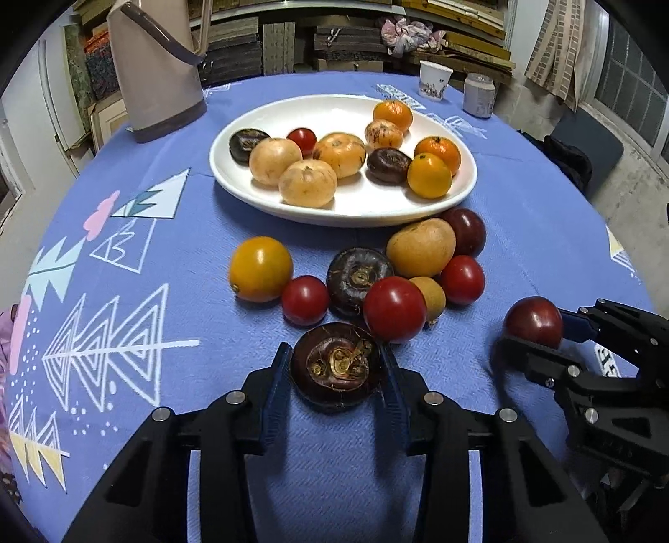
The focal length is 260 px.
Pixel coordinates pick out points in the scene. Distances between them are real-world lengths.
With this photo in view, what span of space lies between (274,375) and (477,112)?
57.6 centimetres

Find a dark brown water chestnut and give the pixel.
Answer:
(337, 366)

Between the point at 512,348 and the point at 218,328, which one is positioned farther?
the point at 218,328

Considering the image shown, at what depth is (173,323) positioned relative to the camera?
14.4 cm

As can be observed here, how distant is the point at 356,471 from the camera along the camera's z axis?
0.341 feet

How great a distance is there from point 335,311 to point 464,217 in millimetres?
108

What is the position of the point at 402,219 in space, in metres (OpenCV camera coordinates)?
(0.042, -0.041, 0.155)

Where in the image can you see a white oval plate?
(356, 209)

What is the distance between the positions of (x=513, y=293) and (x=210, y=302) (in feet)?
0.720

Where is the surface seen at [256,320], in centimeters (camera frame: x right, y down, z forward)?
(-4.8, 2.2, 14.9)

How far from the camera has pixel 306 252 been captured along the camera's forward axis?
17.8 cm

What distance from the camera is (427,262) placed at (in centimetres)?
14.2

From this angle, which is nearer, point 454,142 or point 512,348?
point 512,348

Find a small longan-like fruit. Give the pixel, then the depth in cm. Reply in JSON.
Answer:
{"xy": [431, 293], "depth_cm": 13.6}

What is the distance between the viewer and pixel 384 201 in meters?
0.200

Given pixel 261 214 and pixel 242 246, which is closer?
pixel 242 246

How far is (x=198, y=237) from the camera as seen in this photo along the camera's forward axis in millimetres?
185

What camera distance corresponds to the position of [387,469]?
10.4 cm

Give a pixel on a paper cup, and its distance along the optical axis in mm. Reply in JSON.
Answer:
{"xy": [433, 80], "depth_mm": 377}

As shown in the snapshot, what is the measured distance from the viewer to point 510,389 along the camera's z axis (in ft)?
0.412

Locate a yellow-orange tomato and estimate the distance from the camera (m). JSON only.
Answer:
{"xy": [260, 268], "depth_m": 0.133}

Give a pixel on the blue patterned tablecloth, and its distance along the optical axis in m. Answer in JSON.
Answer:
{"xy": [126, 293], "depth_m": 0.154}

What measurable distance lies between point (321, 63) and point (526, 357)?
1474 millimetres
